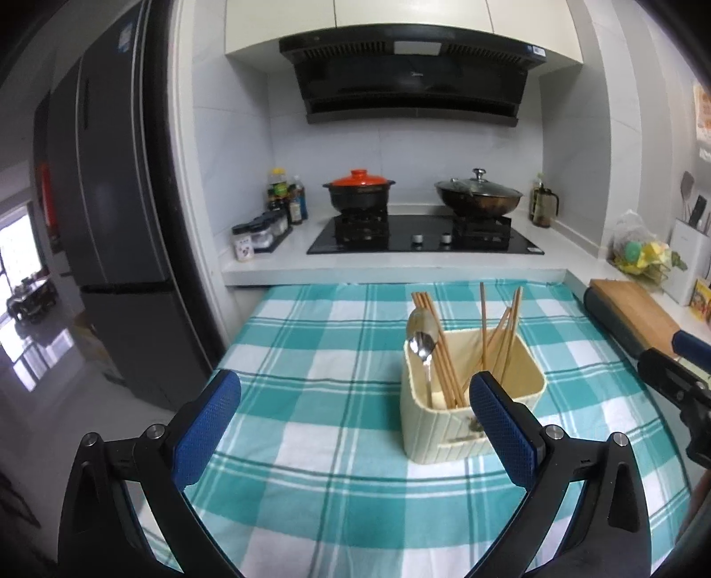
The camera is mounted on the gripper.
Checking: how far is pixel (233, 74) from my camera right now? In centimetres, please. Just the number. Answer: 65.9
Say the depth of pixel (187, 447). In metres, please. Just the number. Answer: 0.064
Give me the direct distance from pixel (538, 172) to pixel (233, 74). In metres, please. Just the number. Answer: 1.346
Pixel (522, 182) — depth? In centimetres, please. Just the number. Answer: 102.4
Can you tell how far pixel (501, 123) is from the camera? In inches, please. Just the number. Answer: 33.7
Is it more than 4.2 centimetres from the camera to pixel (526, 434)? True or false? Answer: True.
